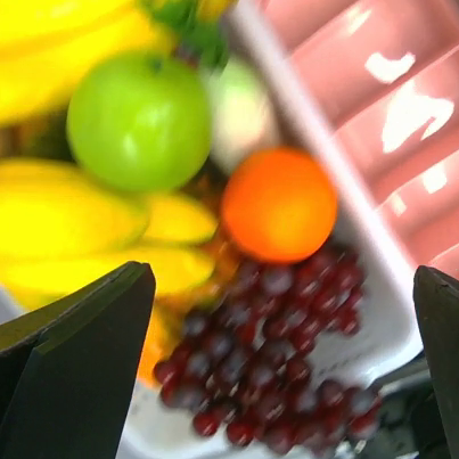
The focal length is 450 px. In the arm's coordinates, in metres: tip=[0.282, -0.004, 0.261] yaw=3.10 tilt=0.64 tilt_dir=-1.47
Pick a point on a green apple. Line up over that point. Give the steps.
Green apple: pixel (138, 128)
Going straight down, the gripper lands at: (307, 195)
Error right in the image ≈ -0.085 m
Error up in the image ≈ 0.043 m
Image right, in the arm's axes = (cos(yaw), sin(yaw)) = (cos(3.10), sin(3.10)) = (-0.999, 0.042)
Image up, in the arm's axes = (-sin(yaw), cos(yaw)) = (-0.042, -0.999)
Move = error right * image right + error up * image up = -0.085 * (-0.999, 0.042) + 0.043 * (-0.042, -0.999) = (0.083, -0.047) m
Goal = tip + move = (0.282, -0.004) + (0.083, -0.047) = (0.365, -0.051) m
Length of the move = sqrt(0.083^2 + (-0.047)^2) = 0.095 m
Lined up already (within 0.02 m)? 0.095 >= 0.02, so no
